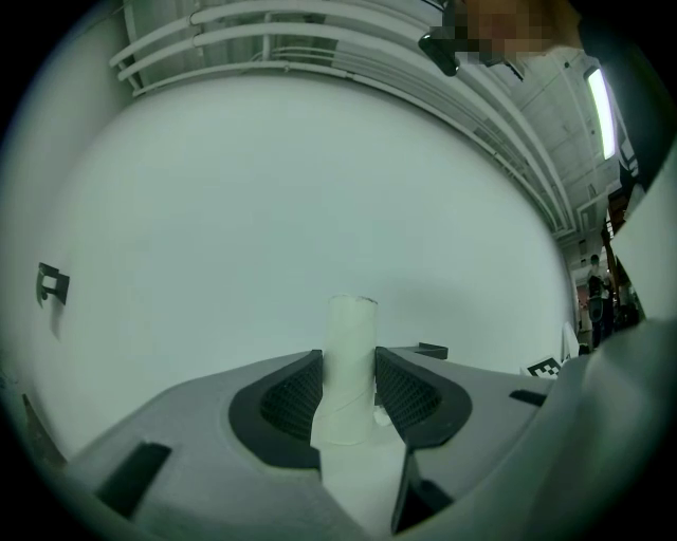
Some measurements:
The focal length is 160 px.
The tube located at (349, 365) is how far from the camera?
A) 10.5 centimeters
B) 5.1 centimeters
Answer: A)
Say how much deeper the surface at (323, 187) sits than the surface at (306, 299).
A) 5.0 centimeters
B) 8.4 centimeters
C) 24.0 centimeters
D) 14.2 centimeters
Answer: B)
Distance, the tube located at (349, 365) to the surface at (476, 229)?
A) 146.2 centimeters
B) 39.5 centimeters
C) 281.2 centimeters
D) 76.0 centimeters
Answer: D)
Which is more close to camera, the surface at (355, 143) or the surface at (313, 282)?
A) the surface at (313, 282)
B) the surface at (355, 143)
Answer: A)
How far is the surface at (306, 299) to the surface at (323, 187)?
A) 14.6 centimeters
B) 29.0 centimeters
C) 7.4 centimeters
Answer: B)
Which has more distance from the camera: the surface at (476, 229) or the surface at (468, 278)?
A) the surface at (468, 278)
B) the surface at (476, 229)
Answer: B)
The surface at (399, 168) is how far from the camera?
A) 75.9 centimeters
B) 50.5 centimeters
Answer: B)
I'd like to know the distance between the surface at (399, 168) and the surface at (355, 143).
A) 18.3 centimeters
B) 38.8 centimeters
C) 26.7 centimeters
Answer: A)
